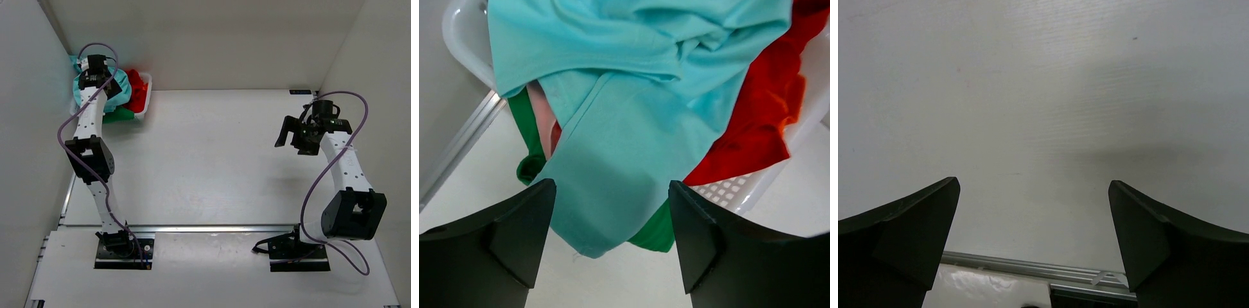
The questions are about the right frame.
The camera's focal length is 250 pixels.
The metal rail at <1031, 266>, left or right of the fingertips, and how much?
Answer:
1.4 centimeters to the left
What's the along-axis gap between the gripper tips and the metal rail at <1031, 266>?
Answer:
3.9 centimeters
